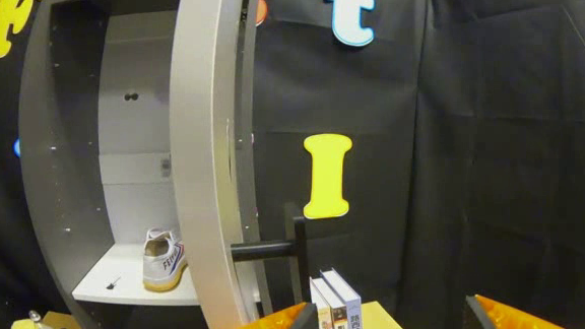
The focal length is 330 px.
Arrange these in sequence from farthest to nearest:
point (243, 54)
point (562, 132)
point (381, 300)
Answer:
1. point (381, 300)
2. point (562, 132)
3. point (243, 54)

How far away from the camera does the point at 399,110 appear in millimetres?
1090

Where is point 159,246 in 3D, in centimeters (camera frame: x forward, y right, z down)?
(58.7, -26.2, 17.2)

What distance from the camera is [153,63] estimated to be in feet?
2.21

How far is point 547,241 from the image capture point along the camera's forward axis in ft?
2.10

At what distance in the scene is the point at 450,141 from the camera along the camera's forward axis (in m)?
0.98

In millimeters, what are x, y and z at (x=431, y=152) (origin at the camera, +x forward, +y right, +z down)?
(1066, 470, -47)

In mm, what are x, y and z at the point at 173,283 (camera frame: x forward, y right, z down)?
(528, -223, 231)

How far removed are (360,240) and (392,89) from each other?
2.029 ft

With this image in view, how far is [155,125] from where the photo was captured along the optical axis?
70.8 cm

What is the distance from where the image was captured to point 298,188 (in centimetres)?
106.3

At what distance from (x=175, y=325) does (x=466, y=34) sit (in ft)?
4.09

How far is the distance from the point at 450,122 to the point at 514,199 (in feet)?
1.20

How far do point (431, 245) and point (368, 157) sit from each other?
42.7cm

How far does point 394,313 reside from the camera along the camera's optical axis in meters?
1.25

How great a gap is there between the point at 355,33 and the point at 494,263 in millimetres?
952

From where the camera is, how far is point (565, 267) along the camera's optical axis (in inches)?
22.86

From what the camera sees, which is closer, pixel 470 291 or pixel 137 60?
pixel 137 60

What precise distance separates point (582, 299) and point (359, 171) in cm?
82.6

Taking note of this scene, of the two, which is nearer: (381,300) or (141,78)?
(141,78)

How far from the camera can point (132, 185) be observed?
72.3 cm

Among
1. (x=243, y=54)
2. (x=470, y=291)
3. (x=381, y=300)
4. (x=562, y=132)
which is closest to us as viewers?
(x=243, y=54)

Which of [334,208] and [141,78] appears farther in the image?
[334,208]
